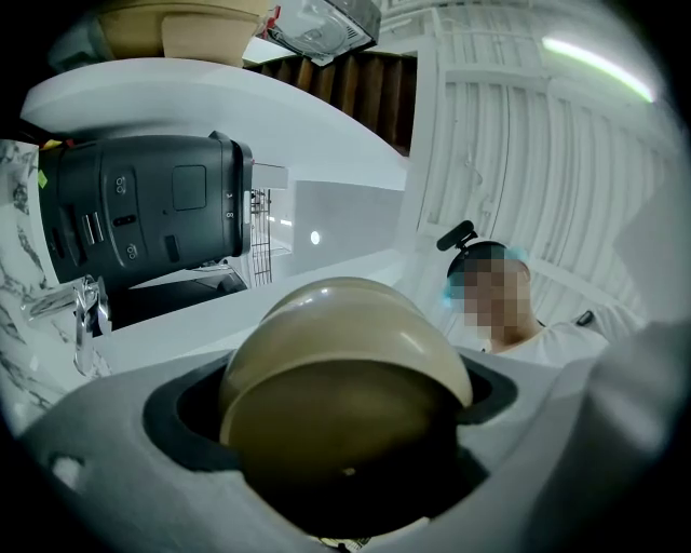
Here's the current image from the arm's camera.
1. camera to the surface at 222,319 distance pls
approx. 45.9cm
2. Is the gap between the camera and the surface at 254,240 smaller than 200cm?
nope
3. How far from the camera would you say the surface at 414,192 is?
approx. 138.0cm
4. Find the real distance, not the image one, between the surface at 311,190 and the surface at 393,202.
approx. 285.0cm
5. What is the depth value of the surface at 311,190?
approx. 483.2cm
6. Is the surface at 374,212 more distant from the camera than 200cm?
yep
